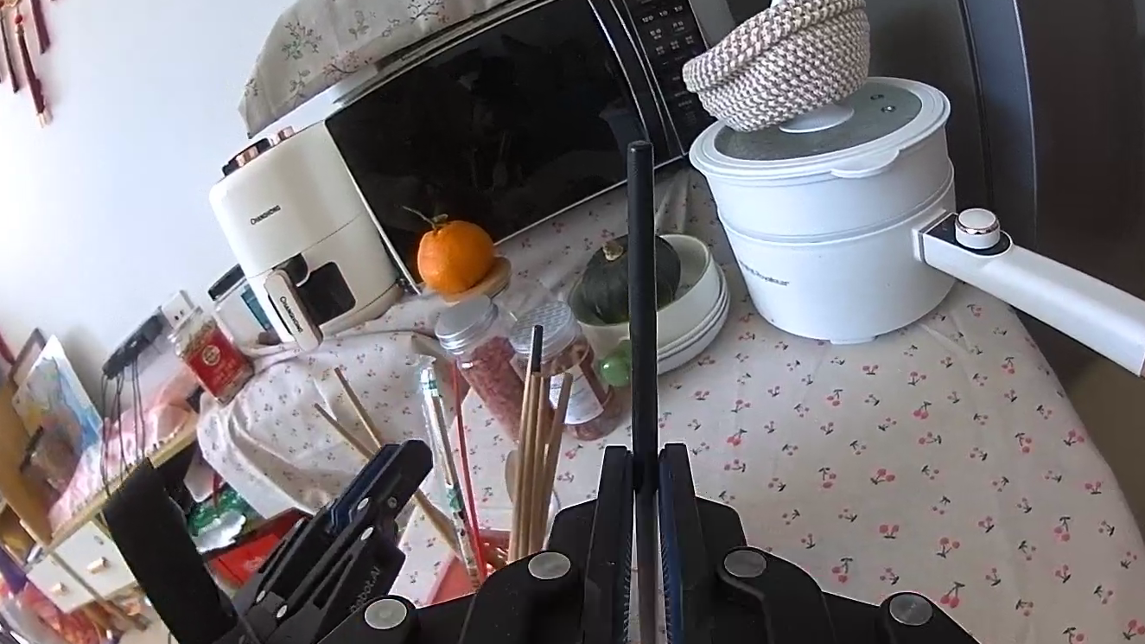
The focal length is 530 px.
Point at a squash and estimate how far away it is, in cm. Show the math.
Location: (454, 258)
Edge pixels: (442, 294), (465, 221)
Size in pixels = √((465 − 442)² + (294 − 221)²) = 77 px
Physical size ≈ 7.7 cm
Distance from the camera = focal length × physical size / size in pixels = 530 × 7.7 / 77 = 53.0 cm
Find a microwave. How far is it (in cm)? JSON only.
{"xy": [512, 117], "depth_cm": 55.6}
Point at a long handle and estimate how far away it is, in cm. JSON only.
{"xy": [1093, 312], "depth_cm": 24.1}
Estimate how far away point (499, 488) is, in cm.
46.3
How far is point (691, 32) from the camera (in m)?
0.557
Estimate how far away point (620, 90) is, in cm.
57.1
